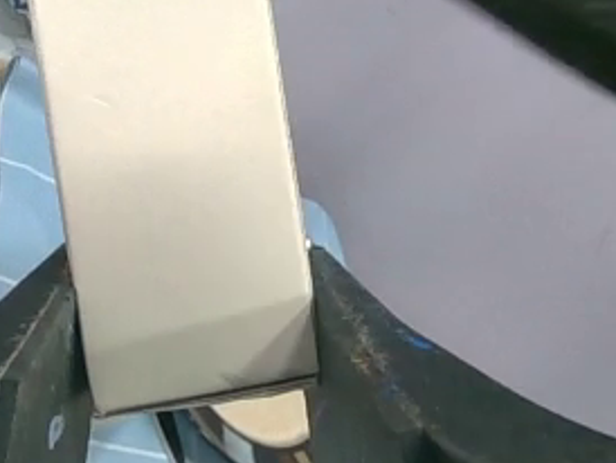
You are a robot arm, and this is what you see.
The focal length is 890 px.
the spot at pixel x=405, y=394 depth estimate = 8.8 centimeters
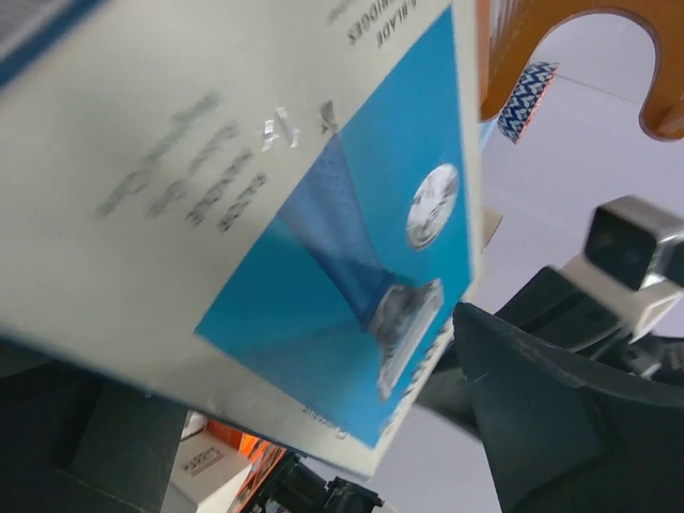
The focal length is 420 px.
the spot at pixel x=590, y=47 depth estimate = 64.8 centimeters
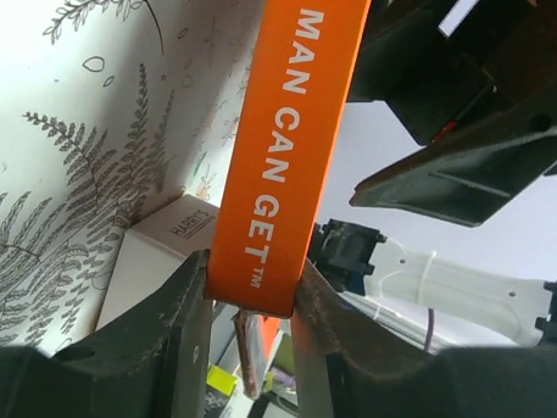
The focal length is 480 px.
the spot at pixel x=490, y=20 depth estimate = 24.8 centimeters
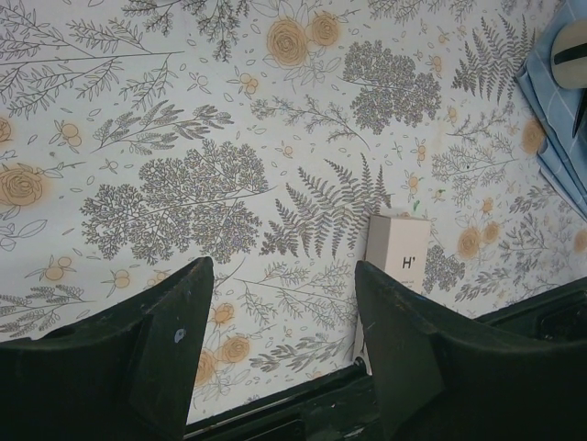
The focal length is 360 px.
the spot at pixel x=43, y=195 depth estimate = 25.8 centimeters
